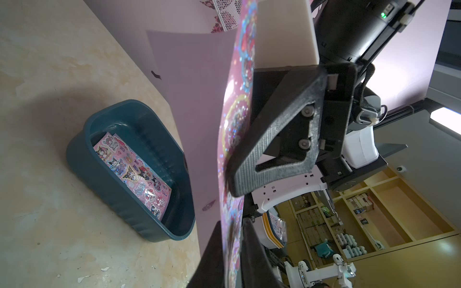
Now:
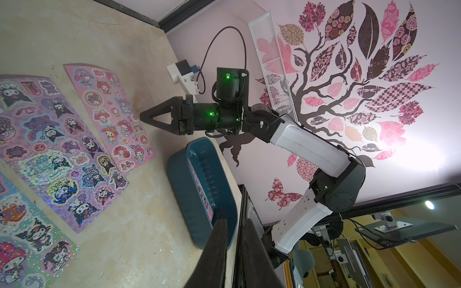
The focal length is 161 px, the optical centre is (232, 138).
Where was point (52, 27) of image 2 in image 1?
out of view
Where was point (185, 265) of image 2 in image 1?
[133, 271]
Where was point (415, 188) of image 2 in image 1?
hidden
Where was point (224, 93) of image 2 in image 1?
moved
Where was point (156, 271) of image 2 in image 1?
out of view
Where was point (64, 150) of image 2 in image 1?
out of view
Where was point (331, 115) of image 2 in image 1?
hidden
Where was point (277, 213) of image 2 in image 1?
hidden
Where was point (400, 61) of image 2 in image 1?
out of view
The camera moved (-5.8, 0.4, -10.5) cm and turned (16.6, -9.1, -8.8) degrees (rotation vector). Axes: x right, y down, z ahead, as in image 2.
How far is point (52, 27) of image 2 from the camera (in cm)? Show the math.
In image 1: out of view, so can't triangulate
Depth: about 23.3 cm
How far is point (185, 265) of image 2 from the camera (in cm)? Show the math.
In image 1: (133, 271)
Lens distortion: small, but non-square pixels can throw off triangulation
Depth: about 31.7 cm
